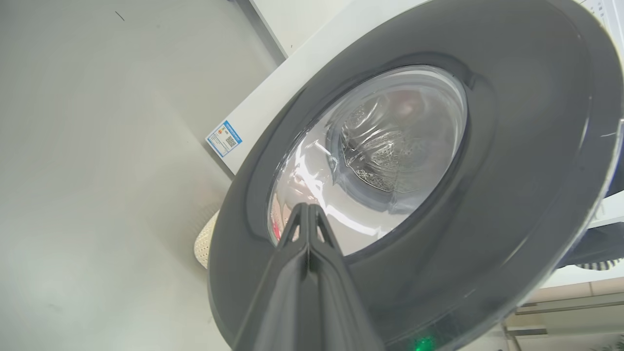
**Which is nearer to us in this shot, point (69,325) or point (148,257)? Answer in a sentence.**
I'd say point (69,325).

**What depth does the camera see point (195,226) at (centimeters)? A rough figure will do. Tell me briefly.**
Somewhere near 57 cm.

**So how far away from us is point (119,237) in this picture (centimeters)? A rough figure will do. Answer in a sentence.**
It's about 44 cm away.

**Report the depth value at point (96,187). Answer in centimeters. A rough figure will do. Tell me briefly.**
About 44 cm from the camera.

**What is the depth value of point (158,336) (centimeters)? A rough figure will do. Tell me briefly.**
42 cm, roughly.

